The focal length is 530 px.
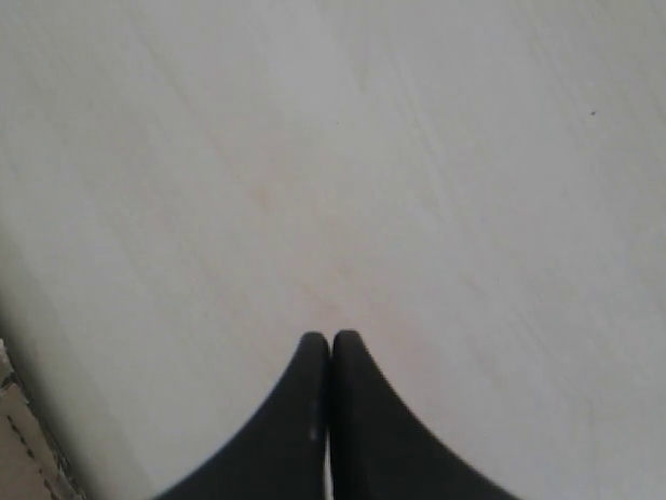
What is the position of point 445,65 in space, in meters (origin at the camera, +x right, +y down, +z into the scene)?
(0.040, -0.066, 0.189)

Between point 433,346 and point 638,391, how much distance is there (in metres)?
0.077

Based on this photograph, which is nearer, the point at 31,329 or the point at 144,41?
the point at 144,41

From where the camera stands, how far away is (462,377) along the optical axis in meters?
0.209

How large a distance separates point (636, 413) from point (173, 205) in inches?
7.63

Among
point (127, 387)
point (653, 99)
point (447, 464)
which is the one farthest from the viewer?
point (127, 387)

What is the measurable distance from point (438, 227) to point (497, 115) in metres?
0.045

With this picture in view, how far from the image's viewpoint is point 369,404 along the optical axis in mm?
87

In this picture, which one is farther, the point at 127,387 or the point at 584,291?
the point at 127,387

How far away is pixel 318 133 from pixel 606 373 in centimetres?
14.0

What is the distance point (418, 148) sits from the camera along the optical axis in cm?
19.6

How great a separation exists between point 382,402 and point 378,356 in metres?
0.126

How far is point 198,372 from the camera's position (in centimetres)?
22.2

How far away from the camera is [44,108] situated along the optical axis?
210mm

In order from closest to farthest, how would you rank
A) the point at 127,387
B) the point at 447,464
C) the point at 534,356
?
the point at 447,464, the point at 534,356, the point at 127,387

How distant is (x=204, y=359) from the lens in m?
0.221

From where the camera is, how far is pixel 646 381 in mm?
201

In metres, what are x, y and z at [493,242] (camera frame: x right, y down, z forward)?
(0.060, -0.003, 0.199)

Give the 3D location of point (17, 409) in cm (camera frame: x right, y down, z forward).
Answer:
(-12.6, 6.4, 21.7)

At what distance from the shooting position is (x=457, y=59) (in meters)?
0.188

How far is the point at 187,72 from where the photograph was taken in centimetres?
20.0

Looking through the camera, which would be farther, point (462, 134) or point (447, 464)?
point (462, 134)

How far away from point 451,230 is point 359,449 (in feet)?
0.449
